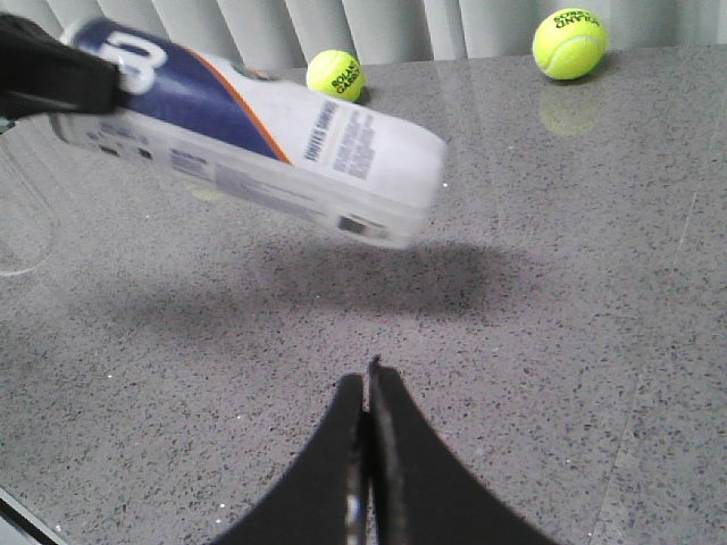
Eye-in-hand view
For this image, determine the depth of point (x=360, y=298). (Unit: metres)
0.414m
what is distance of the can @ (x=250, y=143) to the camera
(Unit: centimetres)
29.3cm
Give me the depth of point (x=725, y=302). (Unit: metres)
0.324m
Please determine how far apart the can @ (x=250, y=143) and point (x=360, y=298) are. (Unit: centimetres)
16.1cm
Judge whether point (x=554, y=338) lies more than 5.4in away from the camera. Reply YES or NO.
YES
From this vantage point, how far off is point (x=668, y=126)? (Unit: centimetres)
46.9cm
